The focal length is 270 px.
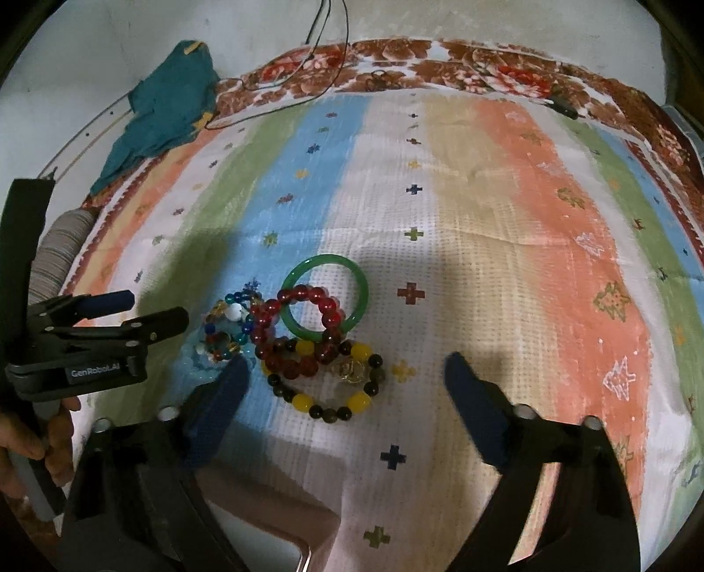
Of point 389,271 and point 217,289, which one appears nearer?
point 389,271

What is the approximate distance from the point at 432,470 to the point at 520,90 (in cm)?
70.1

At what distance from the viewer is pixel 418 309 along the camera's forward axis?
0.189 metres

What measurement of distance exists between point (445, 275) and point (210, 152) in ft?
1.591

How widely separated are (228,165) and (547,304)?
0.459 metres

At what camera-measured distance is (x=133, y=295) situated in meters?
0.186

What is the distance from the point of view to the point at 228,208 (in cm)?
30.9

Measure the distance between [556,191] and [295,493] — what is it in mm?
379

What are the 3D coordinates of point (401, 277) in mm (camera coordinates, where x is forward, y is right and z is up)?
(206, 38, 8)

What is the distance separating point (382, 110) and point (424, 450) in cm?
47.4

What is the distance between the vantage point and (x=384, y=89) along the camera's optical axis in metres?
0.462

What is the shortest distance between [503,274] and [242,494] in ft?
0.835

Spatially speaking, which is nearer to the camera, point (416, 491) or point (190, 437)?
point (190, 437)

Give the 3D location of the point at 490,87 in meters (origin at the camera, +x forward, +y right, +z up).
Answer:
(0.414, 0.305, 0.438)

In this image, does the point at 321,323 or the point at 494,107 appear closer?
the point at 321,323

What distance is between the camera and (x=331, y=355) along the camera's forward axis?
0.181 m

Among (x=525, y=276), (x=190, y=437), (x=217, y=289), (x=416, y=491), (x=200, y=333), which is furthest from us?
(x=217, y=289)

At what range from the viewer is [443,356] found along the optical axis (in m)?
0.169

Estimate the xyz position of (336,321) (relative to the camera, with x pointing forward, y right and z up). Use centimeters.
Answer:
(19.1, -1.1, -2.4)

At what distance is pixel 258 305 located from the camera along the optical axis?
0.215 meters

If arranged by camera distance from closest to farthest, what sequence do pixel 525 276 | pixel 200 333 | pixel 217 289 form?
pixel 525 276 → pixel 200 333 → pixel 217 289

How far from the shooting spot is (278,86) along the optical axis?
1.845 feet

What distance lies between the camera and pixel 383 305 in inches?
7.77
